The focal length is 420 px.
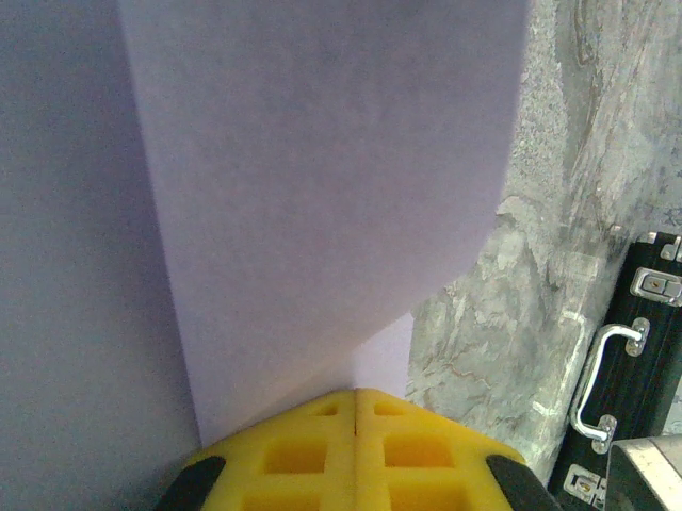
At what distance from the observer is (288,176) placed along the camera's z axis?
0.207 ft

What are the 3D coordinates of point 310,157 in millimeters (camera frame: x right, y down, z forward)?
(-6, -15, 65)

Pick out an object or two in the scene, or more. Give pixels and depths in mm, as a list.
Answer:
- folded lavender paper (321, 192): 69 mm

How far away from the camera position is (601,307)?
369 mm

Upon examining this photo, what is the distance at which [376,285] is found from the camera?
0.289 feet

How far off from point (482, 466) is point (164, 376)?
0.154ft

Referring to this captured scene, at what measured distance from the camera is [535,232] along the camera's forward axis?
169mm

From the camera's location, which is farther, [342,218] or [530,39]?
[530,39]

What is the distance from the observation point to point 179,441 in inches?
2.49

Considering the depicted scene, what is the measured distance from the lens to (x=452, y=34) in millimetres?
85

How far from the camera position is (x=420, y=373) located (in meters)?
0.12

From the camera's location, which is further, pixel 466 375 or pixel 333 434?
pixel 466 375

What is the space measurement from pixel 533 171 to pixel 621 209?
0.717ft

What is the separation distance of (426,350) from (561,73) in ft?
0.35

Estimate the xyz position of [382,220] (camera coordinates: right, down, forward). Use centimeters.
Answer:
(0.7, -0.7, 8.3)

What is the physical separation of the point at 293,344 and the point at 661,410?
0.44m

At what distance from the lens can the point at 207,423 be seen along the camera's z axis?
0.216ft

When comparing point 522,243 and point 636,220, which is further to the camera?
point 636,220
